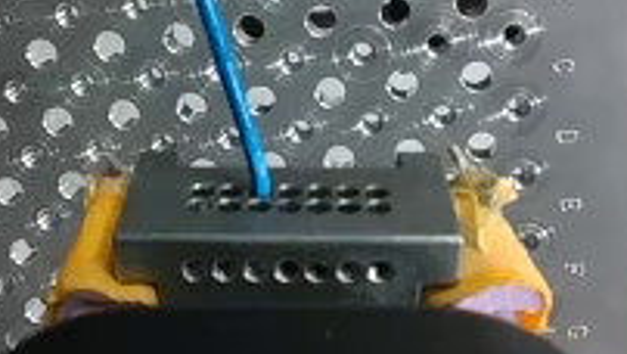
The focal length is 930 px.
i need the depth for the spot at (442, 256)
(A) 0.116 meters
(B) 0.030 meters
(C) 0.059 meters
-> (A)
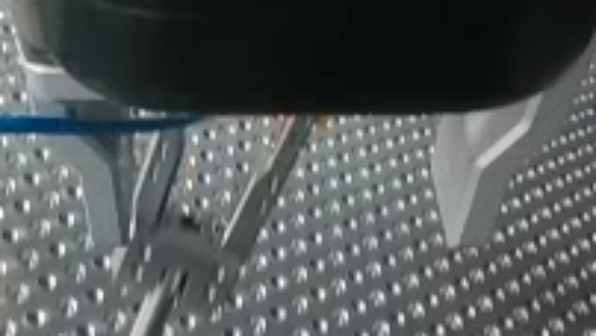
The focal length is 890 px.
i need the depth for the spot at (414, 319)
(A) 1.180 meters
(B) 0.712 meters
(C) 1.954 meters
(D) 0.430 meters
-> (D)
